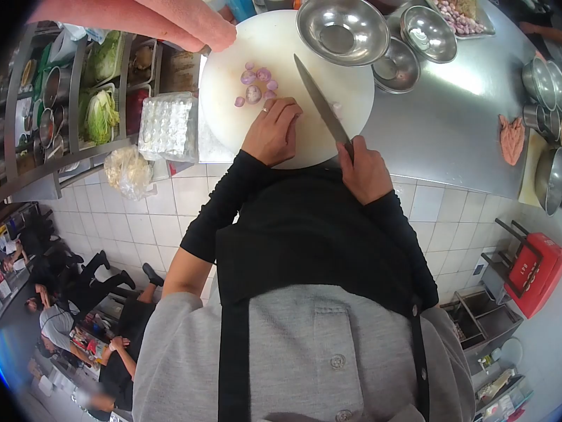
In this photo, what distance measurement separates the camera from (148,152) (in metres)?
0.950

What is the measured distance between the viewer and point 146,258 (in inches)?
71.48

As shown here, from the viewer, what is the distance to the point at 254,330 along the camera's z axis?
0.565 feet

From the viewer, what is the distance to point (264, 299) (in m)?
0.200

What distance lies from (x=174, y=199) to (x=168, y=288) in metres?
1.405

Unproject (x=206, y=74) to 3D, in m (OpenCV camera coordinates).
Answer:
(-0.166, -0.294, 0.381)

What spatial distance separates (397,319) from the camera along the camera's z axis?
0.579 feet

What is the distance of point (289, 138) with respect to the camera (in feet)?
1.278

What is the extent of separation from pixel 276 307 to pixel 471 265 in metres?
2.680

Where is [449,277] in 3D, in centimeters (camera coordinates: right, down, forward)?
(182.5, 72.2, 174.3)

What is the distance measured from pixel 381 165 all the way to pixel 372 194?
52 millimetres

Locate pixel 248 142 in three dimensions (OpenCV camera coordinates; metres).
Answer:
(-0.059, -0.124, 0.374)

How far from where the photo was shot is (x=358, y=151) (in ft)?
1.089

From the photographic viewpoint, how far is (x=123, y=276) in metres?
2.017

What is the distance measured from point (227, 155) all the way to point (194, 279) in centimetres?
33.5

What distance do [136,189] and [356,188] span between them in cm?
109.3

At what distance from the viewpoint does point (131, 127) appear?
1.036m
